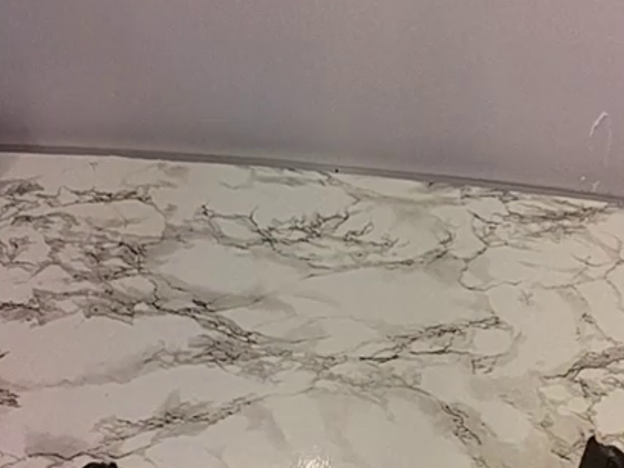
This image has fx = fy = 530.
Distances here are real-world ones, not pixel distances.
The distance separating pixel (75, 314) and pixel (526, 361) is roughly 39 centimeters.
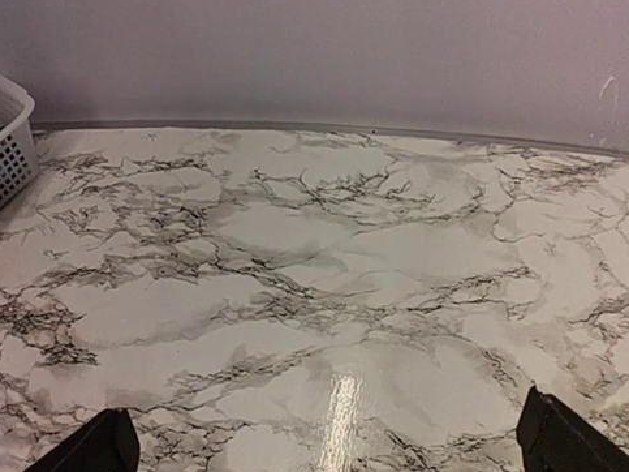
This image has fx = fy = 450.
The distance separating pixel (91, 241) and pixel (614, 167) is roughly 61 centimeters.
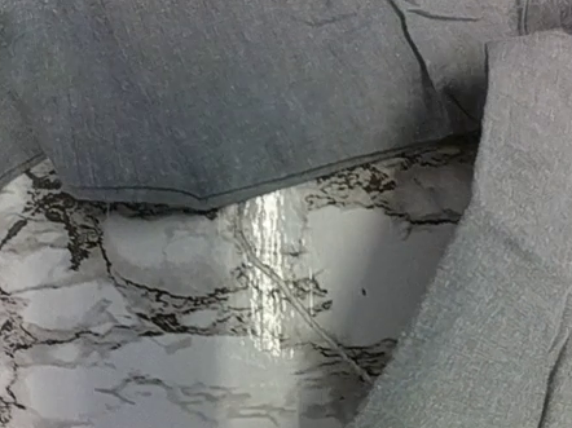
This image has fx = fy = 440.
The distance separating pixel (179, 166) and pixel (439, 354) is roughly 9 centimeters.
